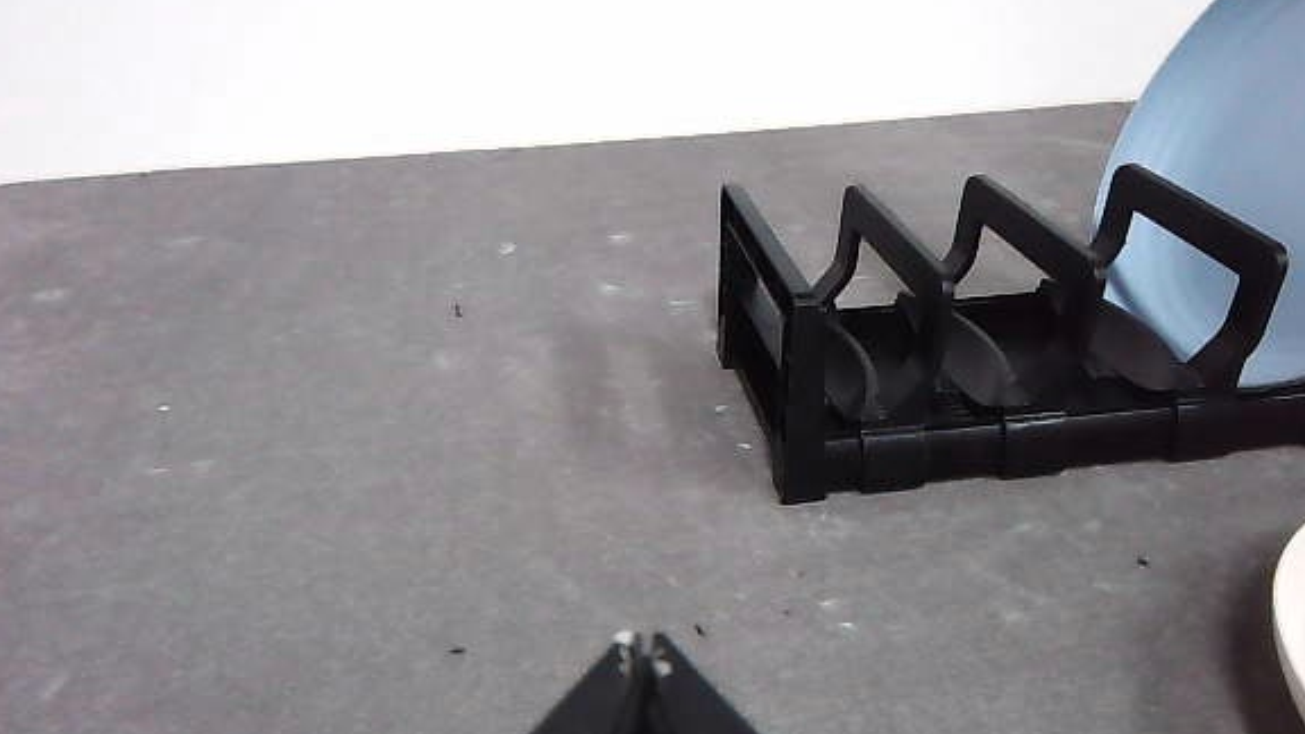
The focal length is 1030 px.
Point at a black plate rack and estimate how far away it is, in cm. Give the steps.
Position in the image: (930, 386)
Opposite edges: (718, 346), (1270, 318)
Apparent span = √((1270 - 718)² + (346 - 318)²) = 553 px
True span ≈ 20.5 cm
Depth = focal length × true span / apparent span = 1030 × 20.5 / 553 = 38.2 cm
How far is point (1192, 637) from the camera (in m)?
0.303
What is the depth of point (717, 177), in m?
0.673
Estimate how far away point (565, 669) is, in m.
0.297
